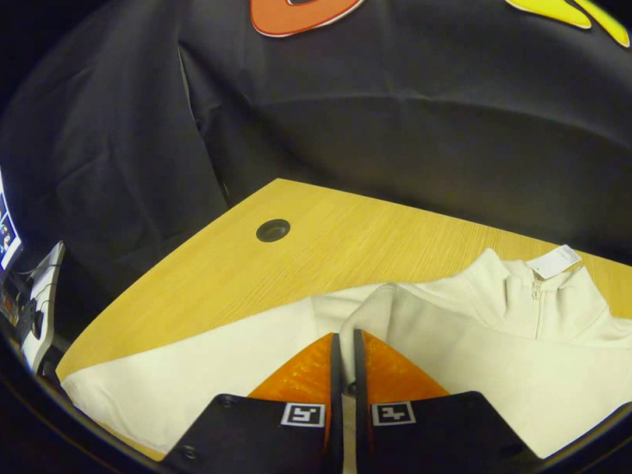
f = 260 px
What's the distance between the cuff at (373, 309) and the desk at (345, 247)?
about 0.173 m

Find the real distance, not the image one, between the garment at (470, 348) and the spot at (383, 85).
about 0.356 m

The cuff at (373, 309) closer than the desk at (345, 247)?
yep

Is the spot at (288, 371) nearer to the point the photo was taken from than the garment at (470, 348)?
yep

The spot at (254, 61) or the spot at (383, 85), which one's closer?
the spot at (383, 85)

